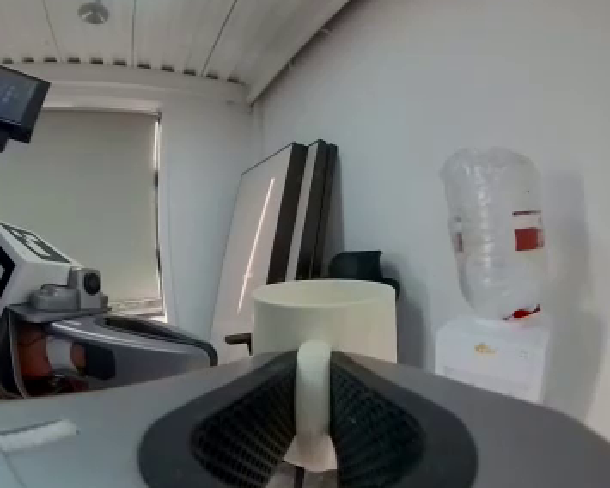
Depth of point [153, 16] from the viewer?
Roughly 1.36 meters.
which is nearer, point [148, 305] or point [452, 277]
It's point [452, 277].
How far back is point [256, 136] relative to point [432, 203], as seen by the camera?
It's 1.45 meters deeper.
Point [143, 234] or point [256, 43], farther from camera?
Point [143, 234] is more distant.
